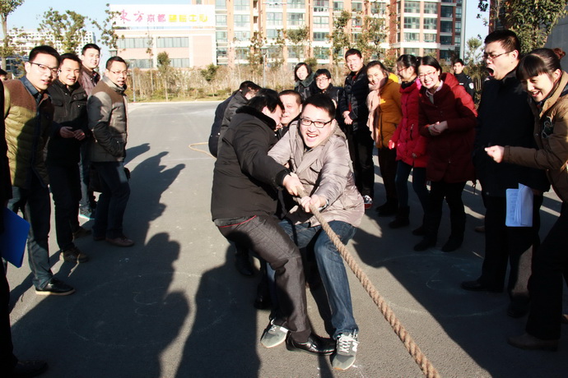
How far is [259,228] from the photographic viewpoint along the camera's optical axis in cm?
332

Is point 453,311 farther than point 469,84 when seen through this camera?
No

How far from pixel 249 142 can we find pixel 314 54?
2459 inches

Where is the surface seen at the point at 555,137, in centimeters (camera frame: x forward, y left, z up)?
(292, -160, 30)

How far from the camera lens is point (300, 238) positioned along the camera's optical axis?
11.7 feet

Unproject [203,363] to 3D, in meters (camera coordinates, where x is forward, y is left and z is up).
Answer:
(3.08, 0.50, -1.09)

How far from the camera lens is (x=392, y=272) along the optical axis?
4473 millimetres

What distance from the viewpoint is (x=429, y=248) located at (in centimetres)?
502

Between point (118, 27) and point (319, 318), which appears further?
point (118, 27)

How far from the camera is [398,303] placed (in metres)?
3.84

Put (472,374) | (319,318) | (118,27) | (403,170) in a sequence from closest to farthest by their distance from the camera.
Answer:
(472,374) → (319,318) → (403,170) → (118,27)

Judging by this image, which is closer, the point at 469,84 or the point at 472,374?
the point at 472,374

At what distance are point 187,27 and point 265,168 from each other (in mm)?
81906

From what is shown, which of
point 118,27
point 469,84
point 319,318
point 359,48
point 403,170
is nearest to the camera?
point 319,318

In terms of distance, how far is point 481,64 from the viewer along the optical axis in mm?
20469

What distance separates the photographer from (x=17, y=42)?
28.9 metres

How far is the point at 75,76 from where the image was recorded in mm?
5105

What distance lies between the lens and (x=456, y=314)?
11.9 ft

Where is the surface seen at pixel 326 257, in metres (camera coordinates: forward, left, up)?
(3.22, -0.28, -0.45)

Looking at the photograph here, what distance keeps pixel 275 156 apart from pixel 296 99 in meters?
1.24

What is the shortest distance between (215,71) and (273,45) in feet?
31.7

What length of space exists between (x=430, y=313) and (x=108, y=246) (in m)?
3.43

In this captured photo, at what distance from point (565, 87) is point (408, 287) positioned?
1968 millimetres
